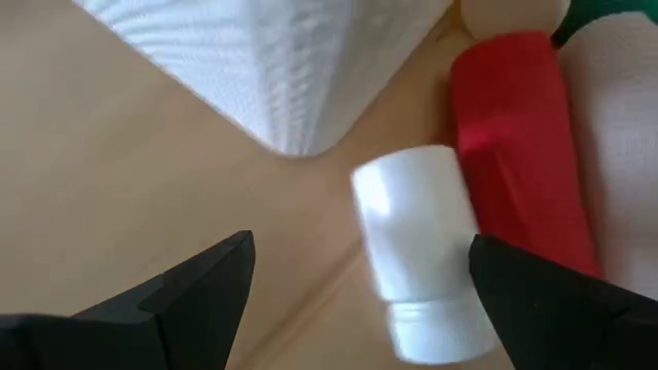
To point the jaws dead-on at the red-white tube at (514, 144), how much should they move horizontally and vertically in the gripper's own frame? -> right by 5.9 cm; up by 2.8 cm
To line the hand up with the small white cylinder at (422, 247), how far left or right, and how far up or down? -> right by 2.1 cm; down by 0.2 cm
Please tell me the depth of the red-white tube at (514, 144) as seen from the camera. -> 12.6 cm
